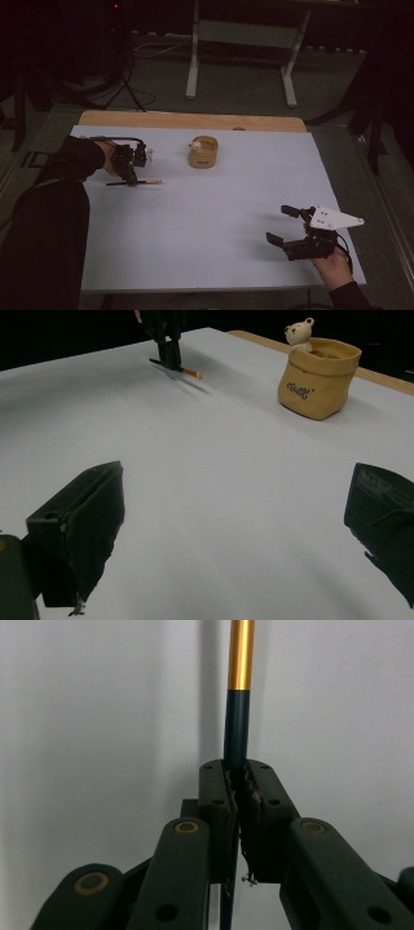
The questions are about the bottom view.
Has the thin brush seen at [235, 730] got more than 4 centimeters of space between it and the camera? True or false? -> true
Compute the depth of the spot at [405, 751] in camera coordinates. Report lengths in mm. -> approx. 118 millimeters
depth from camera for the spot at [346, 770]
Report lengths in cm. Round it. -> approx. 12 centimeters
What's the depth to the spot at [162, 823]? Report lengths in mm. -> approx. 128 millimeters
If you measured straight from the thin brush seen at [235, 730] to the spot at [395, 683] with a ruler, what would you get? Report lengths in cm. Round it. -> approx. 8 centimeters
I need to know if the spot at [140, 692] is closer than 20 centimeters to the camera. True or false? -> true
